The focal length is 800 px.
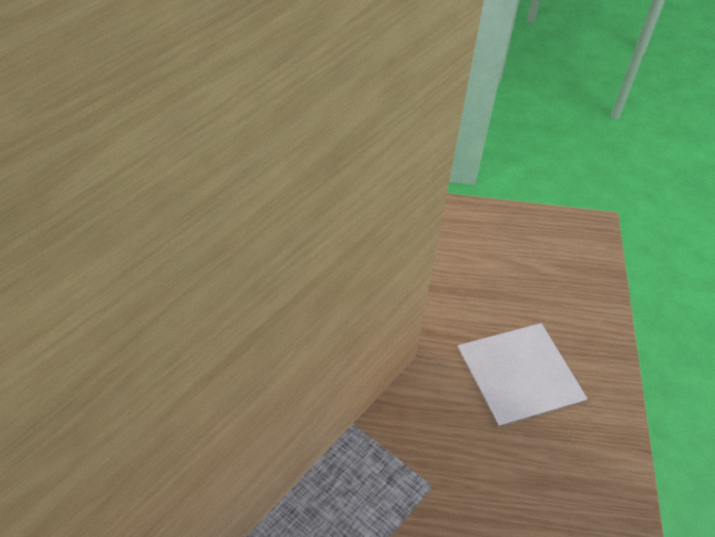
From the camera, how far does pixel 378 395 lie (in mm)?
763

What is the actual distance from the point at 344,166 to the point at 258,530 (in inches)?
14.02

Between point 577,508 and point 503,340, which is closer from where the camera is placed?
point 577,508

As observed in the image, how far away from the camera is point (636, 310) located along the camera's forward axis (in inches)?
78.32

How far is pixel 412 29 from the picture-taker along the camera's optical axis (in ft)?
1.462

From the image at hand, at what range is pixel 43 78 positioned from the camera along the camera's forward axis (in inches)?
10.37

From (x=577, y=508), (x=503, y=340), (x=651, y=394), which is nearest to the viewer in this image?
(x=577, y=508)

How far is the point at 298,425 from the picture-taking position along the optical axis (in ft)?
2.072

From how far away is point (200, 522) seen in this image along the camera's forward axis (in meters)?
0.575

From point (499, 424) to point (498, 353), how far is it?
0.081m

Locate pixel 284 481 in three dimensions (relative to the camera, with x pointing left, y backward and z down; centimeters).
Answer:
(6.1, -67.5, 17.8)

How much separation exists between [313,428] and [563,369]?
27.6 cm

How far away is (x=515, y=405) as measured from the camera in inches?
30.22

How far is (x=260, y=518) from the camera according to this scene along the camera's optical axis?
675mm

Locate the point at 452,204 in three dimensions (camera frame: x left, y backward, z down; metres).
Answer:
(-0.111, -0.942, -0.075)

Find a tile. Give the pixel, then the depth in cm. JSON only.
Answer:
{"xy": [521, 374], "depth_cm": 79.1}

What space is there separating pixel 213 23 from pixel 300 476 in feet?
1.567

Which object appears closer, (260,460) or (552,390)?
(260,460)
